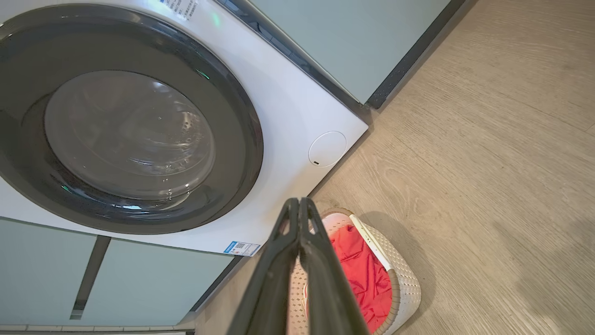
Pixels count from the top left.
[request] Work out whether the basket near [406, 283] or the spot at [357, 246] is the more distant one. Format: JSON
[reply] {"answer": "spot at [357, 246]"}
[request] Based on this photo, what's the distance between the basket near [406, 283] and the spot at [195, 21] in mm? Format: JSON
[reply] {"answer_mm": 538}
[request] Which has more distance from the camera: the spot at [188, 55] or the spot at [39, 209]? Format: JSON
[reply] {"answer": "spot at [39, 209]"}
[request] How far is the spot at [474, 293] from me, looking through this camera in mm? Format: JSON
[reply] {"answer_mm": 362}
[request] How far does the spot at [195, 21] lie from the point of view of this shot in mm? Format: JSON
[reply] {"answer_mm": 376}
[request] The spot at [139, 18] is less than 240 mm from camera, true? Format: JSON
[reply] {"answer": false}
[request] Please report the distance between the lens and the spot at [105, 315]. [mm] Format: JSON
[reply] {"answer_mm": 802}
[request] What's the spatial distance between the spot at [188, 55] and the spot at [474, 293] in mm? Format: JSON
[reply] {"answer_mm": 612}
